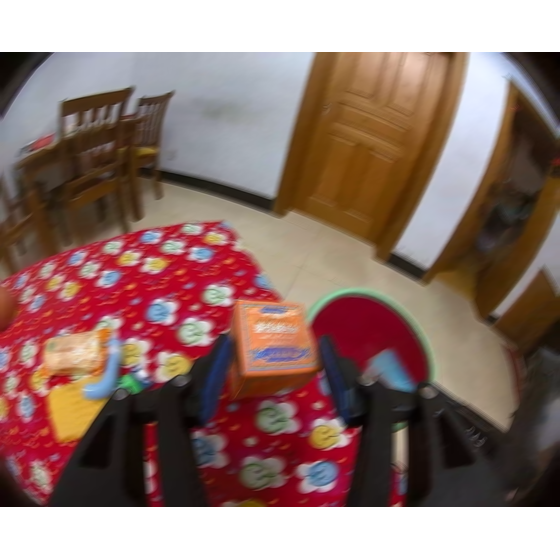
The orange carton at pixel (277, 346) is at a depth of 10.9 cm.
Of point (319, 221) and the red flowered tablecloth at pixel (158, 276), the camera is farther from point (319, 221).
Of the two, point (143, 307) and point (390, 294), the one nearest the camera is point (143, 307).
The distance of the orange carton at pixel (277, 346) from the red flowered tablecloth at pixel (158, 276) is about 22.3 cm.
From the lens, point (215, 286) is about 27.0 cm away.
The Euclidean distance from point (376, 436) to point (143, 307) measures 25.6 cm.
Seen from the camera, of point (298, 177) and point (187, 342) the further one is point (298, 177).
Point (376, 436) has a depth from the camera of 4.6 cm.
